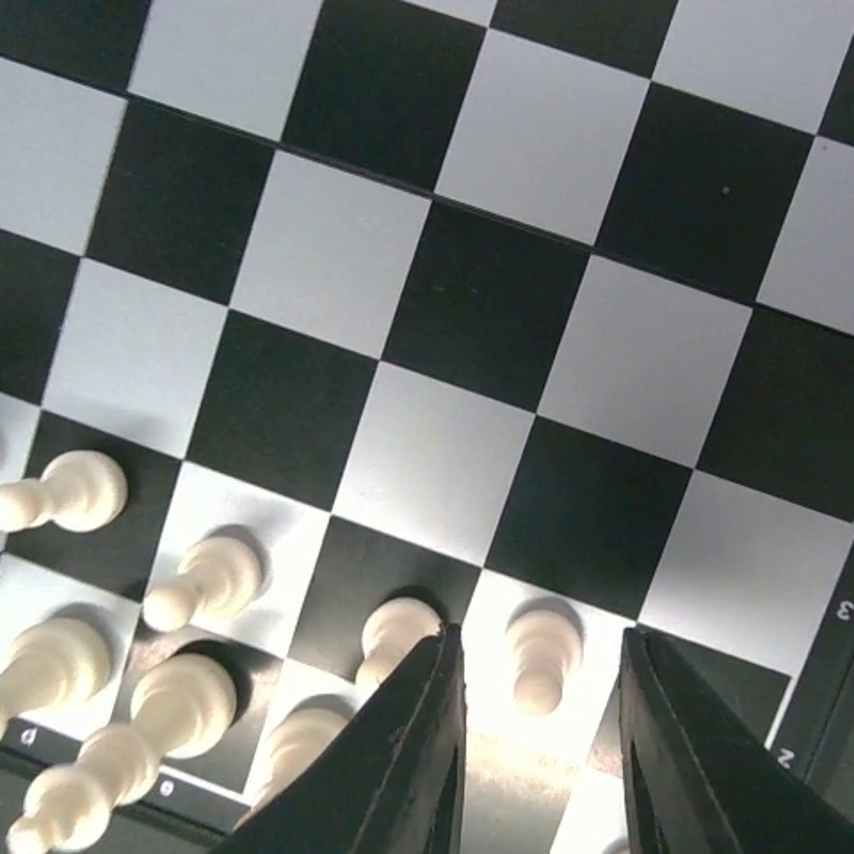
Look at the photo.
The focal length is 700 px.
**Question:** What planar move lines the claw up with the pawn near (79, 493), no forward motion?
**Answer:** Jog 8.6 centimeters to the left and 0.4 centimeters up.

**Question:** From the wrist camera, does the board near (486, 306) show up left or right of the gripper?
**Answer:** left

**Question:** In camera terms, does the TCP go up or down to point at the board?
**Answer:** Looks like up.

